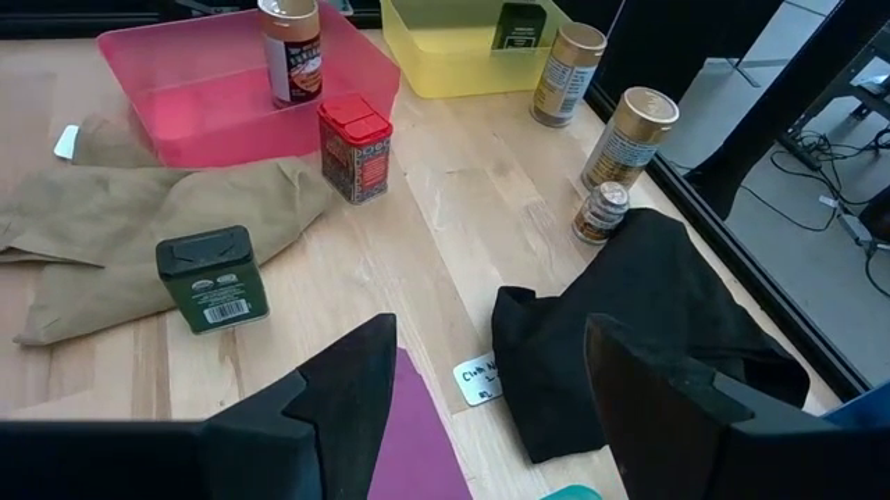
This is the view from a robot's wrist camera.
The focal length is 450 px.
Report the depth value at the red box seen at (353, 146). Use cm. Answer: About 39.5cm from the camera.
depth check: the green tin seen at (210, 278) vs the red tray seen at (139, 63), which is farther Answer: Probably the red tray.
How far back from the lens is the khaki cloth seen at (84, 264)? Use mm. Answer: Roughly 354mm from the viewpoint.
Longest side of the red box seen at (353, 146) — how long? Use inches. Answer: Probably 4.1in.
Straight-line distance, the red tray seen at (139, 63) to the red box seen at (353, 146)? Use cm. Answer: Approximately 28.2cm.
